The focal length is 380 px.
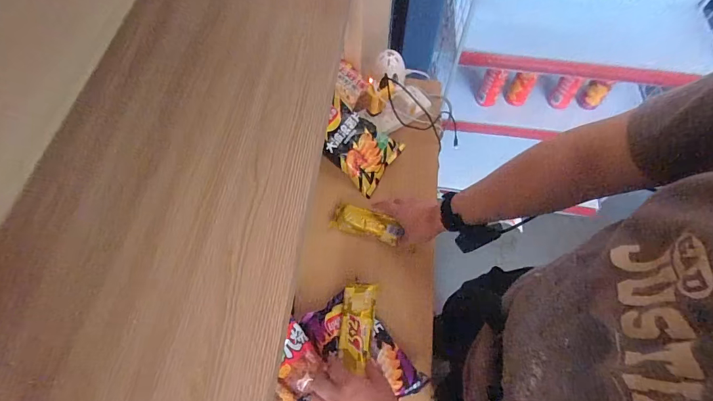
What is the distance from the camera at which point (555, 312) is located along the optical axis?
12.67 inches

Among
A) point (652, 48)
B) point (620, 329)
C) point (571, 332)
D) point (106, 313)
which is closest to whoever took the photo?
point (620, 329)

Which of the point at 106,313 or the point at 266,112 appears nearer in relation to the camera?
the point at 106,313

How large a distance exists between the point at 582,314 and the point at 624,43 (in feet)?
3.97

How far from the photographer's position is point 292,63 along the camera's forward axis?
18.82 inches

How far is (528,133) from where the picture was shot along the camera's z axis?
1216 mm

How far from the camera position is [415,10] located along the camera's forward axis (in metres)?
1.25

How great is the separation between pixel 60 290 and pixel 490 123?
116.8cm

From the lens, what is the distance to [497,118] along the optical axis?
1215 mm

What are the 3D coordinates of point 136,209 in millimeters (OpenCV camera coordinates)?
(-237, 10, 407)

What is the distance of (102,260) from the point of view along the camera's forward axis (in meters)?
0.38

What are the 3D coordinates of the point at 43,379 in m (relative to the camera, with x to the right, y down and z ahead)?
(-0.268, 0.153, 0.322)

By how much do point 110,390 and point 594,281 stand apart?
0.41 meters

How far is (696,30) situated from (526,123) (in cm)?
51.7

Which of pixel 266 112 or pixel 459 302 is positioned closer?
pixel 266 112

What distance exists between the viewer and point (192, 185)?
41.9 cm

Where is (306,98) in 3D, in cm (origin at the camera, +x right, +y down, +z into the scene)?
(-6.1, -12.5, 46.0)

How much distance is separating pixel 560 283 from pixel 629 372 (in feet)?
0.31

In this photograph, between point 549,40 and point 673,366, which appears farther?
point 549,40

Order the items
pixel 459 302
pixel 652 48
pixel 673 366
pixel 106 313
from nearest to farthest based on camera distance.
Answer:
pixel 673 366
pixel 106 313
pixel 459 302
pixel 652 48

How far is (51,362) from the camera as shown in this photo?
0.33m

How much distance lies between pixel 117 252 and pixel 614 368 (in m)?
0.45

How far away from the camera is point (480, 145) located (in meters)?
1.25
